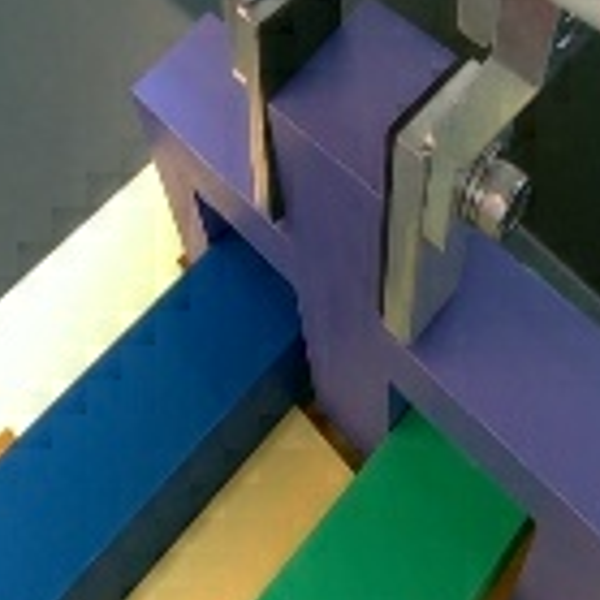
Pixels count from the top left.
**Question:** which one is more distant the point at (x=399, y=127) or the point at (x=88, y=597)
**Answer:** the point at (x=88, y=597)

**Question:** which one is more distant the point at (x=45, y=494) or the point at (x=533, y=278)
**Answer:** the point at (x=45, y=494)

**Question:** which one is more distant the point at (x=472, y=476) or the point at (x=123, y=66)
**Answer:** the point at (x=123, y=66)

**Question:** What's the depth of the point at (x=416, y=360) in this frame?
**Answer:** around 150 mm

